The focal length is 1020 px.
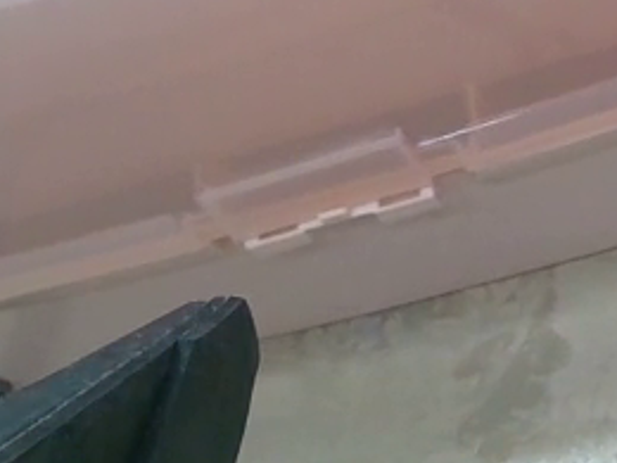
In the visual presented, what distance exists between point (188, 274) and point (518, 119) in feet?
0.462

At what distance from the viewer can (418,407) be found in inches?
16.37

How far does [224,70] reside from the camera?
1.026 ft

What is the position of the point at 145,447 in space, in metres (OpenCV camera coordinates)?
(-0.016, 0.023, 0.120)

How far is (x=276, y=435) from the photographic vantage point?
44.2 centimetres

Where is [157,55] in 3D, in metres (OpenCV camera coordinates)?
(-0.041, -0.051, 0.311)

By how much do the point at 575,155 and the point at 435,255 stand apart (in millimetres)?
84

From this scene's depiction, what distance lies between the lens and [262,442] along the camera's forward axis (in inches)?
17.48

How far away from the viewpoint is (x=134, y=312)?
1.399 ft

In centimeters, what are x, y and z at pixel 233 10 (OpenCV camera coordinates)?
(-2.0, -6.2, 29.5)

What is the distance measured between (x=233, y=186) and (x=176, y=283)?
0.076 meters

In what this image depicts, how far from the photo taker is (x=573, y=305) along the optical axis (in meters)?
0.404

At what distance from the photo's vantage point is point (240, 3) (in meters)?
0.293

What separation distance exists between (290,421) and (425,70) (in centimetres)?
18.9

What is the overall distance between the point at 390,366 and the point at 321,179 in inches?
4.90

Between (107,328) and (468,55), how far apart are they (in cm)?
20.8

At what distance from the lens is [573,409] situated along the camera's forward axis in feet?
1.256

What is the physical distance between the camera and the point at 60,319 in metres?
0.430
